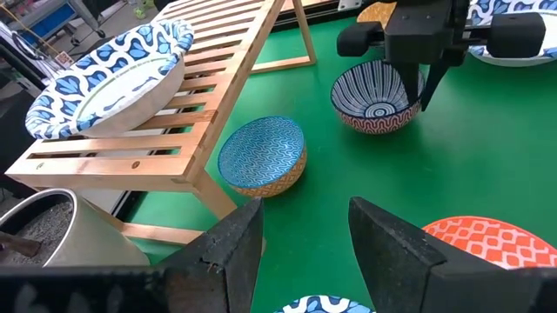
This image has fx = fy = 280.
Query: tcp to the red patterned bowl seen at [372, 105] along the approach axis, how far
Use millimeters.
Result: 332 millimeters or so.
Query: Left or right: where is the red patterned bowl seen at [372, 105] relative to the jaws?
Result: From what I can see, right.
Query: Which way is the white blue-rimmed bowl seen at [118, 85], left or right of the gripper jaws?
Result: For the white blue-rimmed bowl seen at [118, 85], it's left.
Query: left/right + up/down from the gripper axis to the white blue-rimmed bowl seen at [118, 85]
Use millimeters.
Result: To center the white blue-rimmed bowl seen at [118, 85] on the tool axis, the gripper moves 205 millimeters left and 24 millimeters up.
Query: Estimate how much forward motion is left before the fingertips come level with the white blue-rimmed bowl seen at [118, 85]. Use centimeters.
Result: About 24.6 centimeters, forward only.
